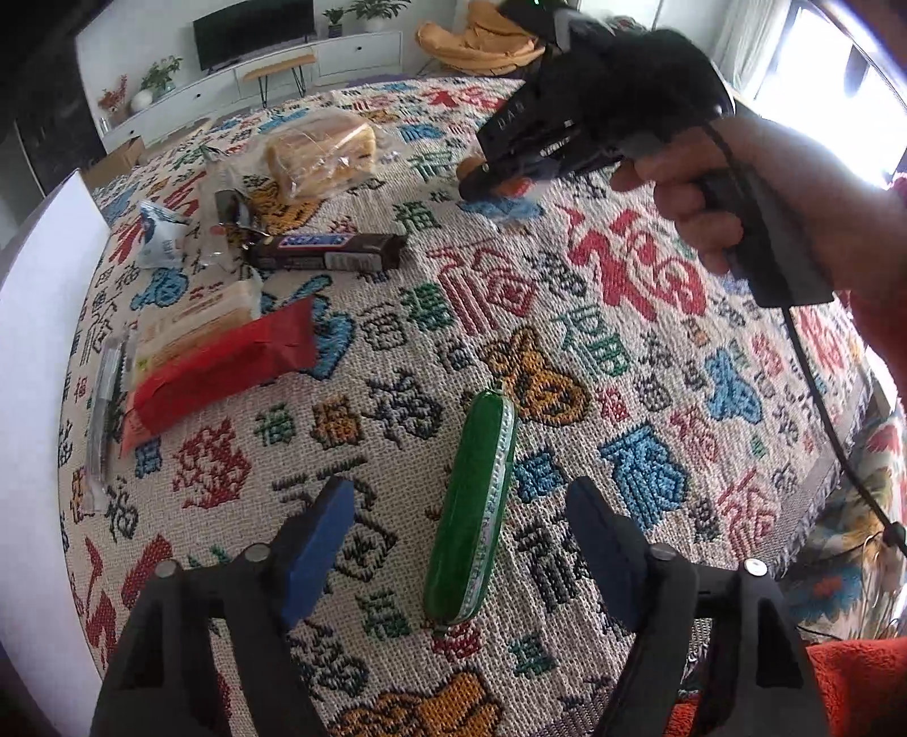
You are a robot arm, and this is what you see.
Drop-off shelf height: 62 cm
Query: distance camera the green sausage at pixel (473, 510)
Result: 117 millimetres
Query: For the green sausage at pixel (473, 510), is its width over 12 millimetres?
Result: yes
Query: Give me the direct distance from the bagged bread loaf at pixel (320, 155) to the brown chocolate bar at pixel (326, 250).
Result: 79 millimetres
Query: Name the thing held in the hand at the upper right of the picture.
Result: A black hand-held gripper device
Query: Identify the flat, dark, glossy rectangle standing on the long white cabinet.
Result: It looks like a television with its screen off.
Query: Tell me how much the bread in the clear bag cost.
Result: I can't tell what the bread cost from a photo.
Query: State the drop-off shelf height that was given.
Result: The drop-off shelf height is 62 cm.
